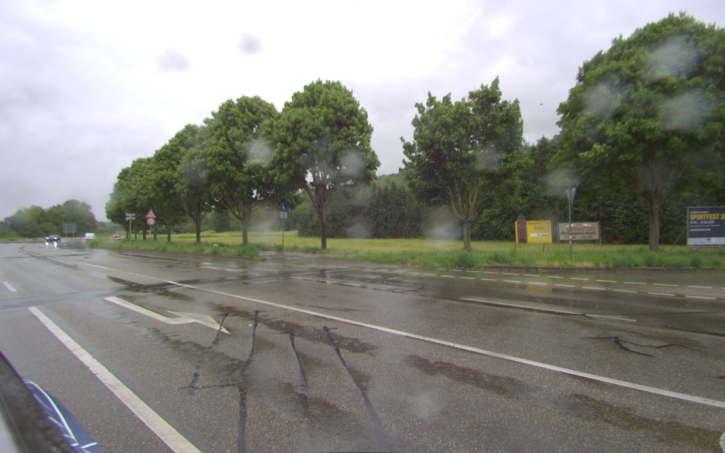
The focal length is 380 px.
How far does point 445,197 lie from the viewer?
2140cm

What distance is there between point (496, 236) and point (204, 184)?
33.2m

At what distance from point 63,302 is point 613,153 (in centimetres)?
2125

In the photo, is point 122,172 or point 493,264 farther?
point 122,172

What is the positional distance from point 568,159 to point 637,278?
11.3 m

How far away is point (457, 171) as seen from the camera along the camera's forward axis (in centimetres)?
2000

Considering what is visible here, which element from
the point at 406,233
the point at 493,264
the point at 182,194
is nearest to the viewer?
the point at 493,264

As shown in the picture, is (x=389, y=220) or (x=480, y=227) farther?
(x=389, y=220)

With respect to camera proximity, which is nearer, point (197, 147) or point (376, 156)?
point (376, 156)

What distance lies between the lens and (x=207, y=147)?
92.8ft

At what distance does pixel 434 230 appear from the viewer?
53.4 m

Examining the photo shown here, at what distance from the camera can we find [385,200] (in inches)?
2393

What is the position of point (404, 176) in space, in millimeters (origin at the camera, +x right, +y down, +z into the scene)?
(2796, -2771, 21831)

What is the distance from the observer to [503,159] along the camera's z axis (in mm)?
20198

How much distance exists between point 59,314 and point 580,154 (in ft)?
76.0

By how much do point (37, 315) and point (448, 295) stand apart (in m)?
18.2

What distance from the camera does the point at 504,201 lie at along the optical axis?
21.0 meters

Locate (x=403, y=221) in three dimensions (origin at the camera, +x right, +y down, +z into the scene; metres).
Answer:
(7.29, -0.55, 58.43)

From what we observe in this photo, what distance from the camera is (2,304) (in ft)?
25.6

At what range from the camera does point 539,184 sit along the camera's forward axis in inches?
1646

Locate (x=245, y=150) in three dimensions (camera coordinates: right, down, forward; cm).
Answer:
(-825, -540, 2780)

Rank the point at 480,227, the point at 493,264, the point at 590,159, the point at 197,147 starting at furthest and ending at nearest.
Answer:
1. the point at 480,227
2. the point at 197,147
3. the point at 590,159
4. the point at 493,264

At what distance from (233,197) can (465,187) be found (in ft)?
62.4
